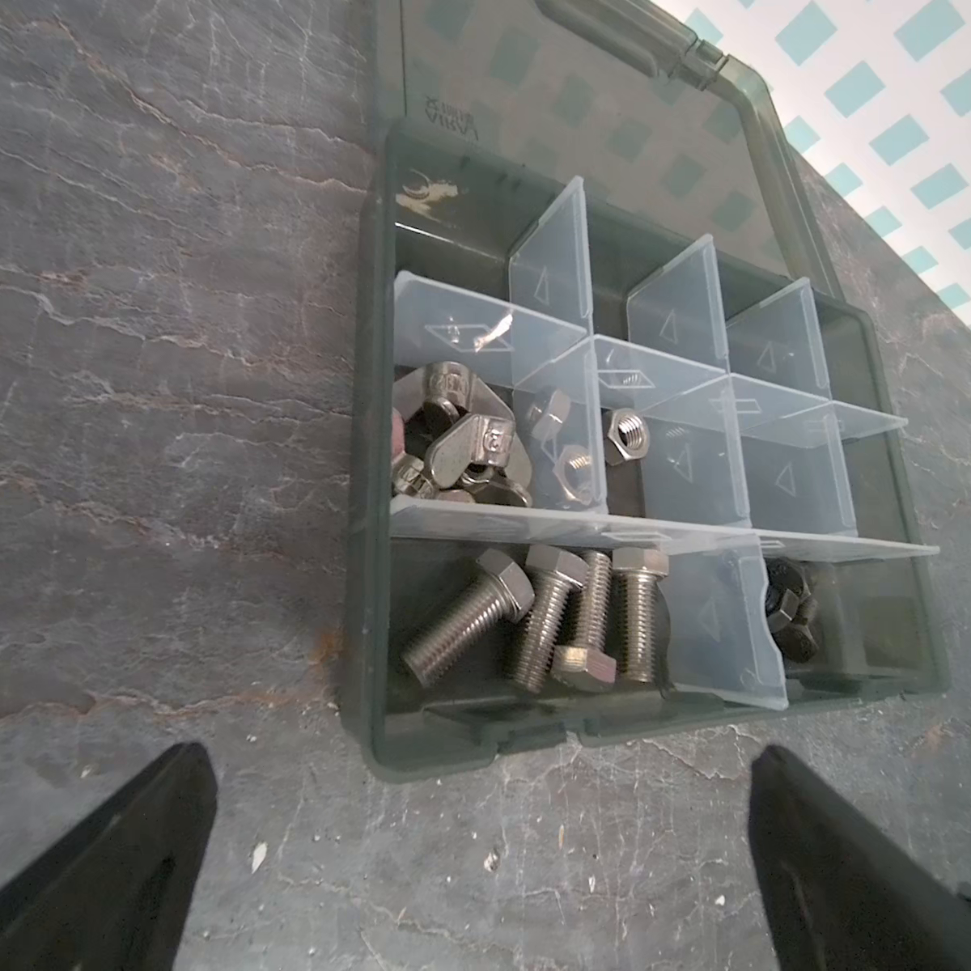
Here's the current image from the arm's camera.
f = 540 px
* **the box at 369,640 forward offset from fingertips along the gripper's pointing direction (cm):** 5.0
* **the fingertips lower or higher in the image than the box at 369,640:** lower
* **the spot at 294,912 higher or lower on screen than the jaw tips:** lower
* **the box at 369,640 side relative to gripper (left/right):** left
